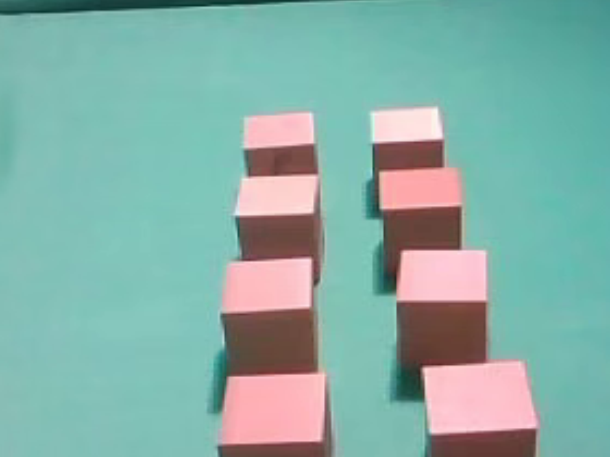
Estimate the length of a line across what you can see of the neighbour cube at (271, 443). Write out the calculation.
Real span: about 3.1 cm
Edge pixels: (221, 443), (330, 443)
Apparent span = 330 - 221 = 109 px
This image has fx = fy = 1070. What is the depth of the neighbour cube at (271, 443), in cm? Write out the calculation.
Depth = focal length * real span / apparent span = 1070 * 3.1 / 109 = 30.4 cm
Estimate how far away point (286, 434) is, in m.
0.30
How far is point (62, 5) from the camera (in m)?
0.69
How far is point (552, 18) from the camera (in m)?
0.63
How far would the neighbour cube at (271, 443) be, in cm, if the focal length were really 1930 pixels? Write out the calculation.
Depth = focal length * real span / apparent span = 1930 * 3.1 / 109 = 54.9 cm
